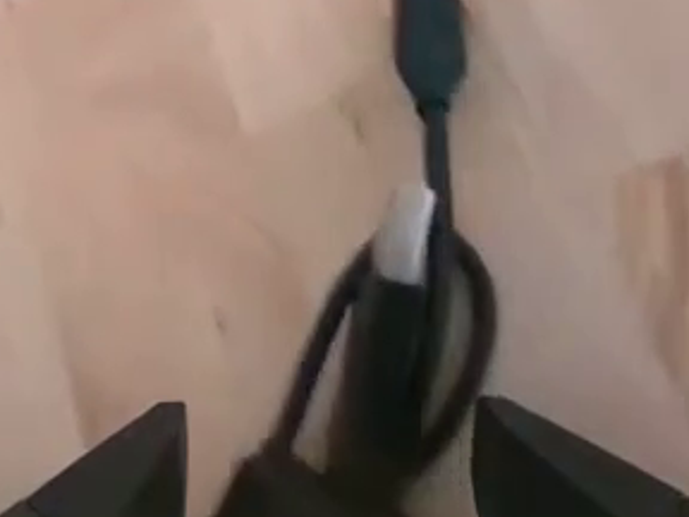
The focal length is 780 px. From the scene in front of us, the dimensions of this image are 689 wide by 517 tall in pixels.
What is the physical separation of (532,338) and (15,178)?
103 mm

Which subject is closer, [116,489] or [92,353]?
[116,489]

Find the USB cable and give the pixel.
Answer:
(393, 353)

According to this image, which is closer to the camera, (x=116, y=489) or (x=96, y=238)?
(x=116, y=489)

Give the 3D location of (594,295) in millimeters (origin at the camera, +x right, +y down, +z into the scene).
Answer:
(37, 6, 119)

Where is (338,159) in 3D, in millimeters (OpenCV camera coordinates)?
(-1, -17, 135)

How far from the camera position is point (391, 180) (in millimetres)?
131

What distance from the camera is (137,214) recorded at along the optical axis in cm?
14.2

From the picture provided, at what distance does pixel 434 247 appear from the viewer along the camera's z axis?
0.12m

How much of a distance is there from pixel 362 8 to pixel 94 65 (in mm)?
54

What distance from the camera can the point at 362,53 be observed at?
0.454 feet

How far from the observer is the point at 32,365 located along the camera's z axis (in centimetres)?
13.9

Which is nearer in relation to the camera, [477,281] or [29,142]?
[477,281]

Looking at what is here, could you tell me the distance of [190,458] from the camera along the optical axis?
128 mm

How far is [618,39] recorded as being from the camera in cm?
12.8

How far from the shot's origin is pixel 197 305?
13.4cm
